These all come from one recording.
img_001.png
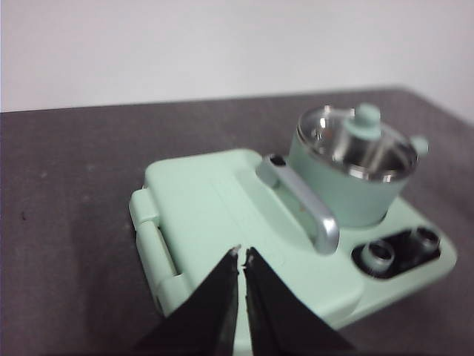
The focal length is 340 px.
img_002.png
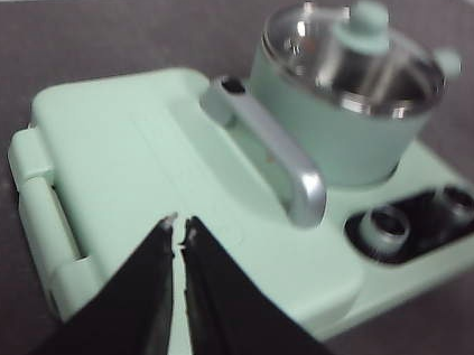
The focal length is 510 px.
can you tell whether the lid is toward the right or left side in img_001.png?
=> Right.
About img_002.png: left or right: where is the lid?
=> Right.
